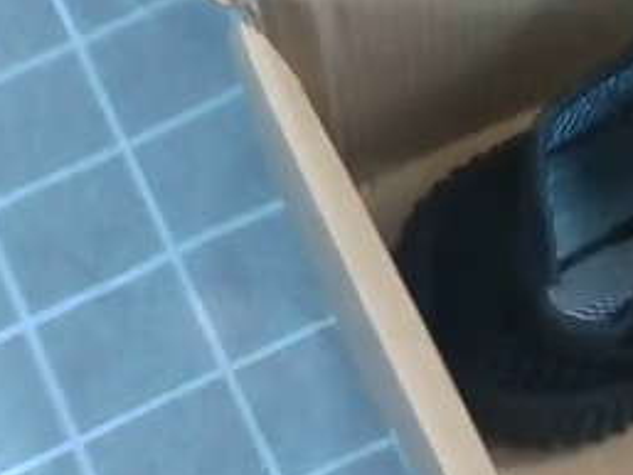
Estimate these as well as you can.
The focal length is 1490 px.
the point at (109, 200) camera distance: 45.8 cm.
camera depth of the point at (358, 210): 32.0 cm.
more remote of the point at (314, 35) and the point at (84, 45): The point at (84, 45).
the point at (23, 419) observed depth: 43.9 cm.
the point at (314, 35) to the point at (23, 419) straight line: 16.3 cm.
